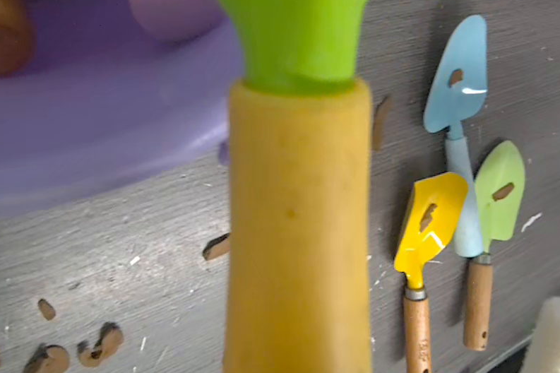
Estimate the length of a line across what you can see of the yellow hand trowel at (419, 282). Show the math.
Real size: about 16.1 cm
Opposite edges: (406, 353), (441, 174)
Apparent size = sqrt((441 - 406)^2 + (353 - 174)^2) = 182 px
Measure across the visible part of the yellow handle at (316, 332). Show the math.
Real size: about 2.0 cm
Opposite edges: (226, 332), (369, 332)
Apparent size = 369 - 226 = 143 px
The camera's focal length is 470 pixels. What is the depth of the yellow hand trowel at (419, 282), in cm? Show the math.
Distance = focal length * real size / apparent size = 470 * 16.1 / 182 = 41.6 cm
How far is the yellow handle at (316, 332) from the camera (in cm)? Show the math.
Distance = focal length * real size / apparent size = 470 * 2.0 / 143 = 6.6 cm
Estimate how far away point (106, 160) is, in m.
0.089
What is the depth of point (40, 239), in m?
0.256
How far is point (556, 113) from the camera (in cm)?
48.8
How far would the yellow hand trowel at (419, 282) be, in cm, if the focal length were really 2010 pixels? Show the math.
Distance = focal length * real size / apparent size = 2010 * 16.1 / 182 = 177.8 cm
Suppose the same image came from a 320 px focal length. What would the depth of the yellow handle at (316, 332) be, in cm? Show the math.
Distance = focal length * real size / apparent size = 320 * 2.0 / 143 = 4.5 cm
